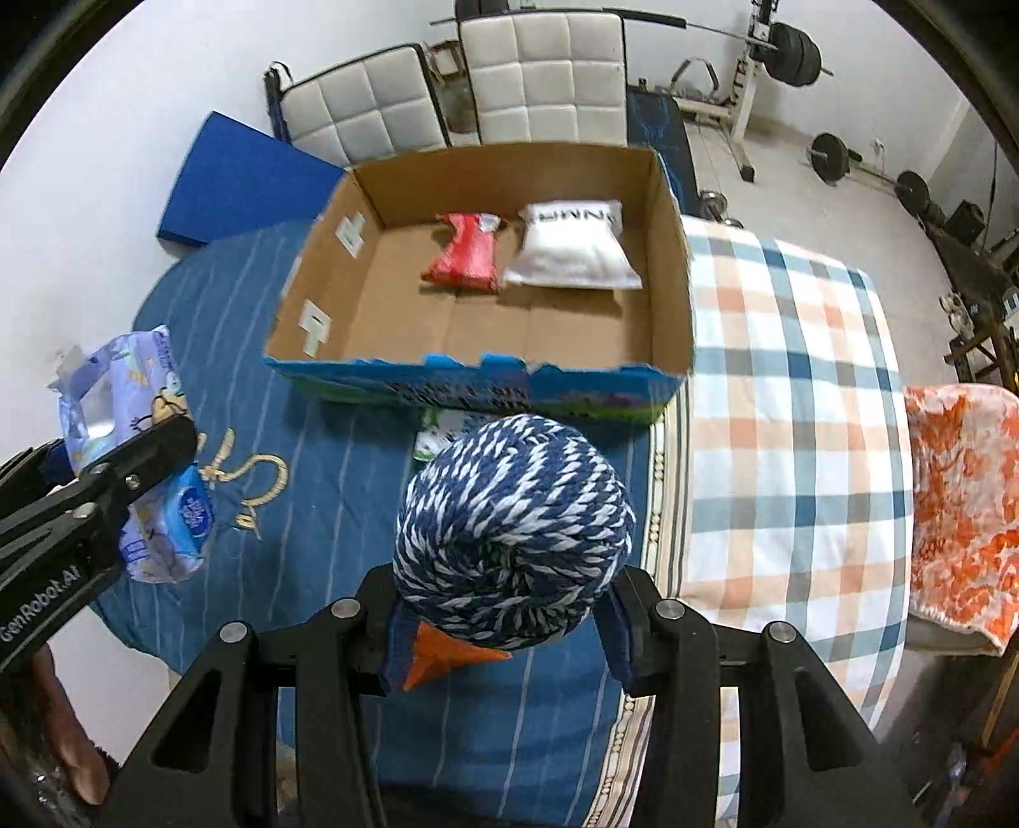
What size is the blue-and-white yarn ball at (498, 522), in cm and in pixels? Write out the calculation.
Actual size ≈ 5.1 cm
Edge pixels: (434, 458), (588, 612)
Apparent size = √((588 − 434)² + (612 − 458)²) = 218 px
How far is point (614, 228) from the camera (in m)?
0.372
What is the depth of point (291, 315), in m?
0.348
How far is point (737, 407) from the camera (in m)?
0.360
